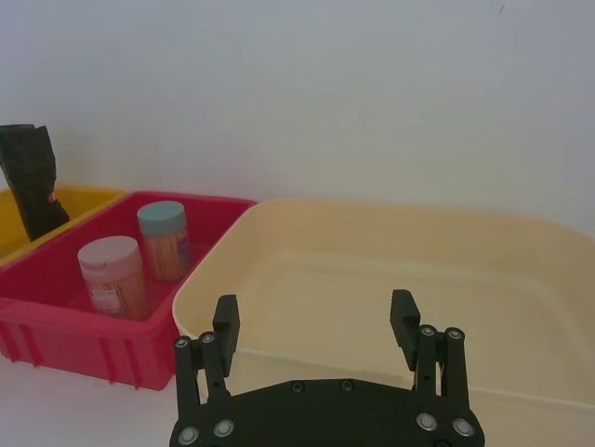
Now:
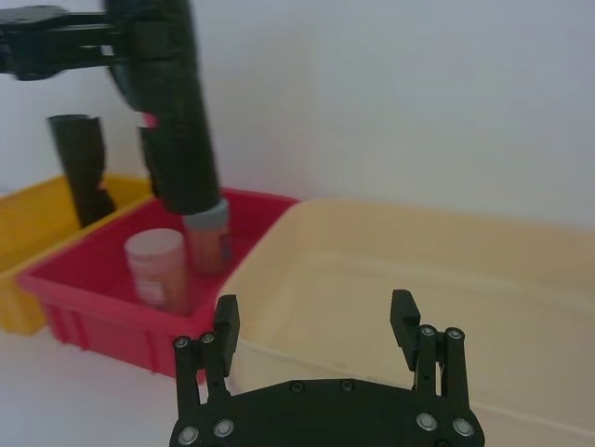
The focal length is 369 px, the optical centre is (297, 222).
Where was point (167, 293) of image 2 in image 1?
[123, 301]
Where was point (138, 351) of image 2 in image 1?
[96, 361]
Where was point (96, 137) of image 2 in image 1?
[44, 147]
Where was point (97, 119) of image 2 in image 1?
[44, 128]
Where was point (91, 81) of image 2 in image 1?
[35, 89]
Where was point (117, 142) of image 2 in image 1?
[67, 151]
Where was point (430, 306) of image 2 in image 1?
hidden
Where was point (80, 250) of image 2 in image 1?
[29, 263]
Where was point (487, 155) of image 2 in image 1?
[431, 151]
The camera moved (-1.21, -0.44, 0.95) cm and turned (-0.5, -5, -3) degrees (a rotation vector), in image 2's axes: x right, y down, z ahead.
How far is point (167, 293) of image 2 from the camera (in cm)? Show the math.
In image 1: (123, 301)
Lens distortion: small
Without the rotation = (123, 301) rotated by (0.5, 5, 3) degrees = (158, 287)
Disparity in x = 158 − 167 = -9 px, too small to triangulate
Depth ≈ 33.3 cm
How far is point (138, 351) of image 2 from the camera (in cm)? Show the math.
In image 1: (96, 361)
Lens distortion: small
Without the rotation = (96, 361) rotated by (0.5, 5, 3) degrees = (130, 342)
Disparity in y = 342 − 351 = -9 px, too small to triangulate
Depth ≈ 29.4 cm
